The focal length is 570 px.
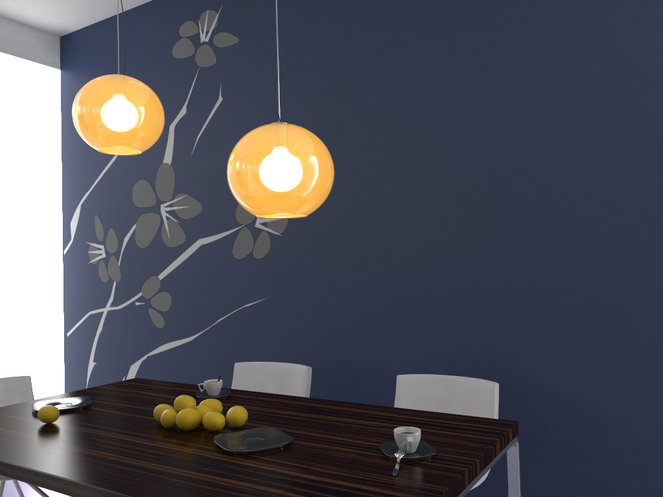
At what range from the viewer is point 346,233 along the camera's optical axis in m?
3.55

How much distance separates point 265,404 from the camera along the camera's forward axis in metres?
2.43

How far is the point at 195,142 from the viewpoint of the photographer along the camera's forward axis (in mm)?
4250

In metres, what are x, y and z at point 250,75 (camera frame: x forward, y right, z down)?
(3.98, -0.56, -1.20)

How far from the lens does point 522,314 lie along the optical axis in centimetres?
299

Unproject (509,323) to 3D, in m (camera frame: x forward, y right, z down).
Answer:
(3.02, 0.94, 0.39)

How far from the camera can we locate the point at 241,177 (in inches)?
70.7

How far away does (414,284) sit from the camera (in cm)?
331

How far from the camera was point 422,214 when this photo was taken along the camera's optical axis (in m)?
3.29

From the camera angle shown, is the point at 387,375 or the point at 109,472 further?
the point at 387,375

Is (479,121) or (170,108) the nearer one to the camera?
(479,121)

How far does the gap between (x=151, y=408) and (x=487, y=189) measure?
78.6 inches

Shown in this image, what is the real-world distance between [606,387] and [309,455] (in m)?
1.74

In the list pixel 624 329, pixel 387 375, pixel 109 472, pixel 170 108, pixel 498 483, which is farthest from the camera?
pixel 170 108

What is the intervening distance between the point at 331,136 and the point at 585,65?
4.89 ft

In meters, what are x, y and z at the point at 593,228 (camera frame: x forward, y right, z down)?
(2.81, 1.28, -0.10)

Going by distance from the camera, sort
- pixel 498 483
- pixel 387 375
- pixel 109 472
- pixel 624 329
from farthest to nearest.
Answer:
1. pixel 387 375
2. pixel 498 483
3. pixel 624 329
4. pixel 109 472

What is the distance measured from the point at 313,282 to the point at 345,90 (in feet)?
4.02

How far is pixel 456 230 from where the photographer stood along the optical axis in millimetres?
3182

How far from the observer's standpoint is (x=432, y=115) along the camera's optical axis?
3265mm

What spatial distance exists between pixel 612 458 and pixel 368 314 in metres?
1.46

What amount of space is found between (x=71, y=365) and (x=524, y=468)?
3.85 meters

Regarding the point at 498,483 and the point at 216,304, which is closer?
the point at 498,483
